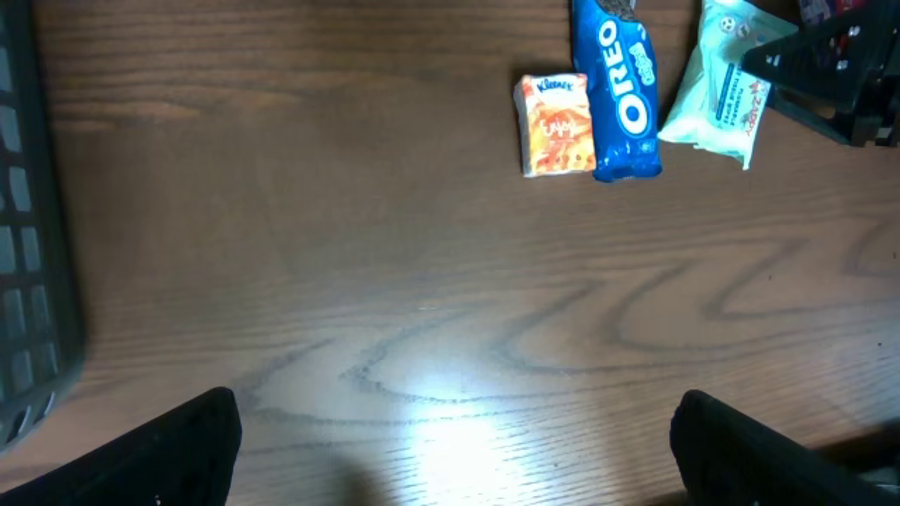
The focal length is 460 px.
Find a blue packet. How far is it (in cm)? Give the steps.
Pixel: (613, 48)
Endpoints: (588, 91), (656, 87)
Apparent size = sqrt((656 - 588)**2 + (91 - 87)**2) = 68 px
Real size ~ 5.0 cm
Distance = focal length * real size / apparent size = 460 * 5.0 / 68 = 33.8 cm
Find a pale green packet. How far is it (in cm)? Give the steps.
Pixel: (720, 103)
Endpoints: (687, 66), (768, 93)
Apparent size = sqrt((768 - 687)**2 + (93 - 66)**2) = 85 px
Real size ~ 7.0 cm
Distance = focal length * real size / apparent size = 460 * 7.0 / 85 = 37.9 cm
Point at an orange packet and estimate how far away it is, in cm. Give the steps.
Pixel: (551, 97)
Endpoints: (549, 76), (560, 174)
Apparent size = sqrt((560 - 549)**2 + (174 - 76)**2) = 99 px
Real size ~ 7.3 cm
Distance = focal length * real size / apparent size = 460 * 7.3 / 99 = 33.9 cm
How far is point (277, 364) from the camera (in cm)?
34.5
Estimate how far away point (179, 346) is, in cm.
33.4
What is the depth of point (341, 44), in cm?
34.4
